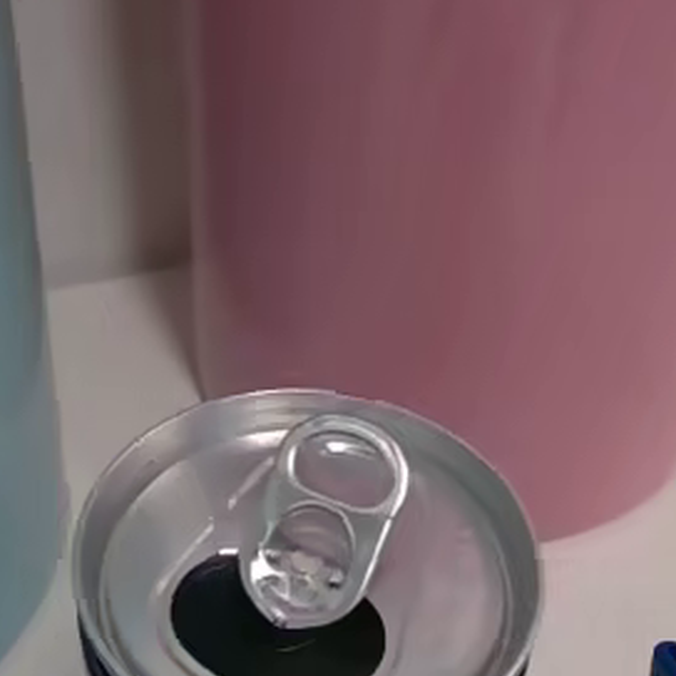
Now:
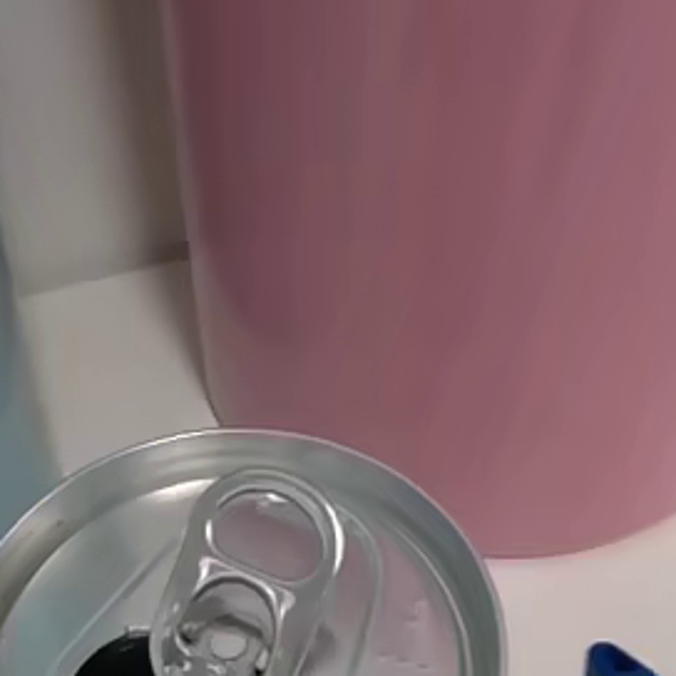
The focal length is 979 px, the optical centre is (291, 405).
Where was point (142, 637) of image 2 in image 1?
[231, 558]
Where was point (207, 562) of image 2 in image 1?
[290, 493]
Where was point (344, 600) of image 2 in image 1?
[403, 531]
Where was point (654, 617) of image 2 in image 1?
[619, 600]
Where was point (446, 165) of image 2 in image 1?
[457, 181]
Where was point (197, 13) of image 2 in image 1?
[233, 37]
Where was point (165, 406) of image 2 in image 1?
[164, 402]
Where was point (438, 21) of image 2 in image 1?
[460, 55]
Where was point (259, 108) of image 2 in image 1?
[287, 124]
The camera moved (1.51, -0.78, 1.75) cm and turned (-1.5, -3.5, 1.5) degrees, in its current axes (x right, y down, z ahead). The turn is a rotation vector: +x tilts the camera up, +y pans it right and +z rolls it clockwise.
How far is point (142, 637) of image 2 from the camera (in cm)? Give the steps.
Match in image 1: (231, 558)
Lens distortion: small
Without the rotation = (231, 558) rotated by (1.5, 3.5, -1.5) degrees = (295, 532)
Disparity in x = 295 - 142 = 153 px
Pixels from centre = 295 - 291 = 4 px
Depth = (focal length × move right - pixels from centre × move ahead) / disparity = (979 × 1.51 - 4 × 1.75) / 153 = (1478.29 - 7) / 153 = 1471.29 / 153 = 9.6 cm
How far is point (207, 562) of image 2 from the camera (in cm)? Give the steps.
Match in image 1: (290, 493)
Lens distortion: small
Without the rotation = (290, 493) rotated by (1.5, 3.5, -1.5) degrees = (352, 467)
Disparity in x = 352 - 207 = 145 px
Pixels from centre = 352 - 291 = 61 px
Depth = (focal length × move right - pixels from centre × move ahead) / disparity = (979 × 1.51 - 61 × 1.75) / 145 = (1478.29 - 106.75) / 145 = 1371.54 / 145 = 9.5 cm
